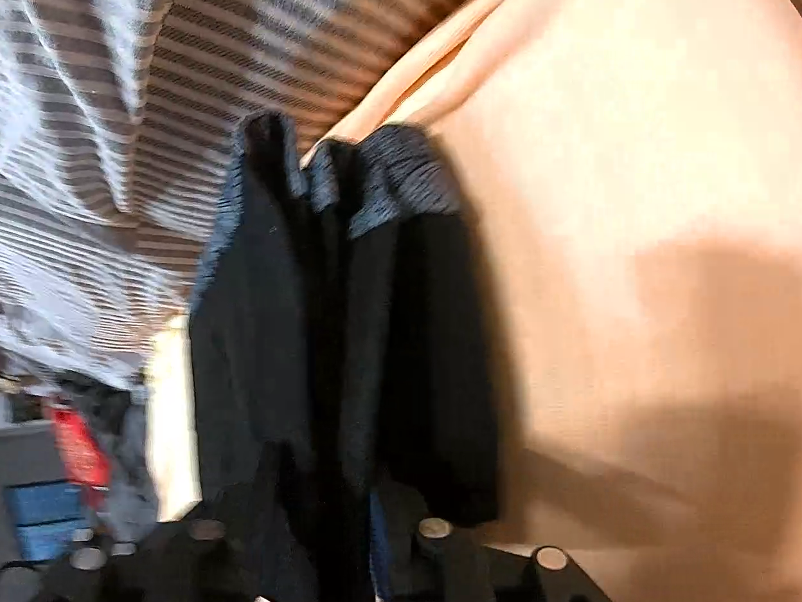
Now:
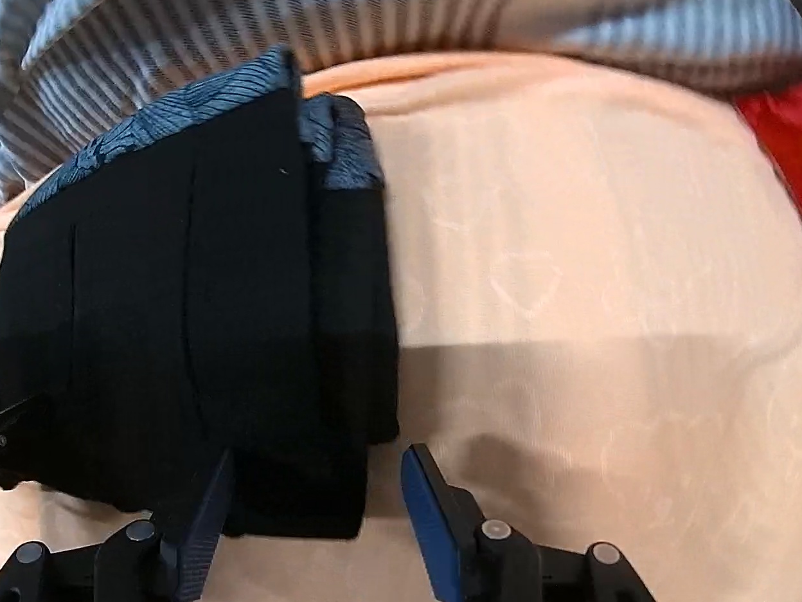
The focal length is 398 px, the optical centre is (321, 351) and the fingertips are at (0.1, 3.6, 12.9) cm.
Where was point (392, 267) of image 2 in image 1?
[494, 300]
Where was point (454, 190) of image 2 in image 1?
[542, 175]
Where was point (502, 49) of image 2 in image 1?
out of view
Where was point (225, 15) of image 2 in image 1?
[249, 84]
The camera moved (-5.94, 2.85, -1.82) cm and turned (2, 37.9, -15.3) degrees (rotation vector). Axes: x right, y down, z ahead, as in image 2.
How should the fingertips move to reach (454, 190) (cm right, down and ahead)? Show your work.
Same point in image 1: (542, 175)
Lens distortion: too large to triangulate
Estimated depth ≈ 17.1 cm
Right of the camera ≈ 6.4 cm
Down from the camera ≈ -7.7 cm
Offset = (right, down, depth) - fingertips = (6.4, -7.7, 17.1) - (0.1, 3.6, 12.9) = (6.3, -11.3, 4.2) cm
Is that point where the fingertips would close? no
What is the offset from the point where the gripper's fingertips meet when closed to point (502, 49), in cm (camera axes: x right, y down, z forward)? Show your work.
Same point in image 1: out of view, so can't triangulate
Estimated depth ≈ 17.0 cm
Right of the camera ≈ 11.0 cm
Down from the camera ≈ -18.3 cm
Offset = (right, down, depth) - fingertips = (11.0, -18.3, 17.0) - (0.1, 3.6, 12.9) = (10.9, -21.9, 4.1) cm
Is that point where the fingertips would close? no
